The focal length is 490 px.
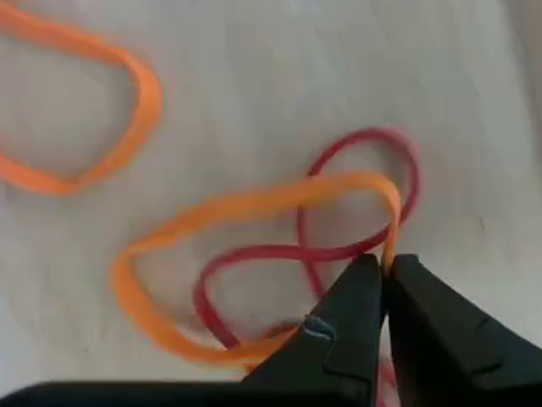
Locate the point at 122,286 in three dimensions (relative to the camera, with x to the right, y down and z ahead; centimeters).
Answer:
(-3.6, 2.0, 12.9)

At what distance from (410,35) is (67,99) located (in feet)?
0.259

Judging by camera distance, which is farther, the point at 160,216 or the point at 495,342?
the point at 160,216

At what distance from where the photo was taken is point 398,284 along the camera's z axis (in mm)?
88

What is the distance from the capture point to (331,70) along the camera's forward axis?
0.350 ft

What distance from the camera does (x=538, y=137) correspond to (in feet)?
0.331

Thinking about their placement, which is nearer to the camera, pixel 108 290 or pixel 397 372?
pixel 397 372

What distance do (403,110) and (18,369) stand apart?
0.122 metres

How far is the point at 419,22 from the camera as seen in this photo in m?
0.100

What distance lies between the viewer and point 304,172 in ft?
0.372

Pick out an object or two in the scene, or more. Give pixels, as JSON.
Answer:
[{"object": "orange rubber band", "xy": [210, 230]}]

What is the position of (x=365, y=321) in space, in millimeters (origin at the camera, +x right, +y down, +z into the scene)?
(14, 18, 73)

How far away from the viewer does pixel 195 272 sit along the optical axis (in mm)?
124

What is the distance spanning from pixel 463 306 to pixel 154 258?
0.077m

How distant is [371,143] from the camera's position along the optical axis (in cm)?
10.9

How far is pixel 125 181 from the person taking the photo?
0.123 m

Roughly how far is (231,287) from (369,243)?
0.117 ft

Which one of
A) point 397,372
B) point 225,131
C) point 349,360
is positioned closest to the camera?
point 349,360
